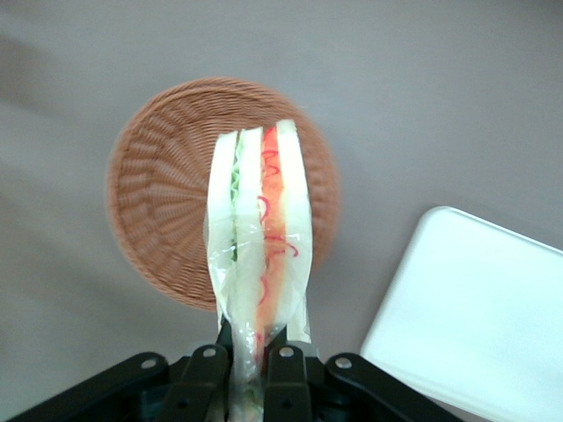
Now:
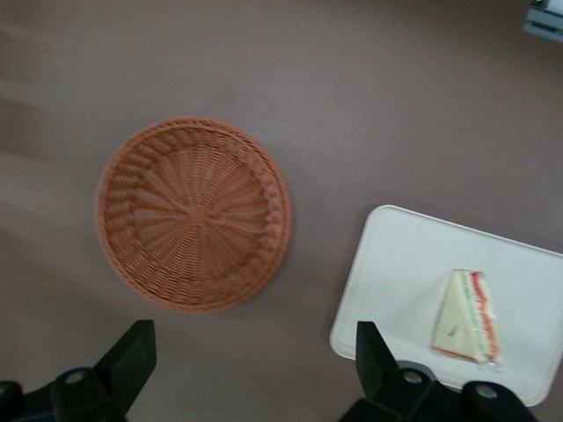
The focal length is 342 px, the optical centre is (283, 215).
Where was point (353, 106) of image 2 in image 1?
[422, 85]
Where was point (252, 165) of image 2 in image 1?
hidden
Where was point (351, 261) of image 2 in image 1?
[397, 269]
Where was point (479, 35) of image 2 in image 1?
out of view
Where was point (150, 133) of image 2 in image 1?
[179, 93]
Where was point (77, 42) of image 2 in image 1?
out of view
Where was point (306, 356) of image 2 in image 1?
hidden
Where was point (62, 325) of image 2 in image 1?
[58, 307]
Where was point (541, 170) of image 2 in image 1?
out of view
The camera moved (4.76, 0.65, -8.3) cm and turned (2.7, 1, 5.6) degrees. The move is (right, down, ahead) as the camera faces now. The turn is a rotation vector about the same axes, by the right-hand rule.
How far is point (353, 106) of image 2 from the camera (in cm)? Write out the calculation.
In image 1: (422, 85)
Lens distortion: small
Without the rotation = (422, 85) rotated by (-2.7, -1, -5.6) degrees = (401, 92)
Parallax in x = 401 - 353 = 48 px
Pixels from centre = 401 - 283 = 118 px
Depth = (focal length * move right - pixels from centre * move ahead) / parallax = (342 * 4.76 - 118 * (-8.3)) / 48 = (1627.92 - (-979.4)) / 48 = 2607.32 / 48 = 54.3 cm
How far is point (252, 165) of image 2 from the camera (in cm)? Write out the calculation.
In image 1: hidden, so can't triangulate
Depth ≈ 52.4 cm
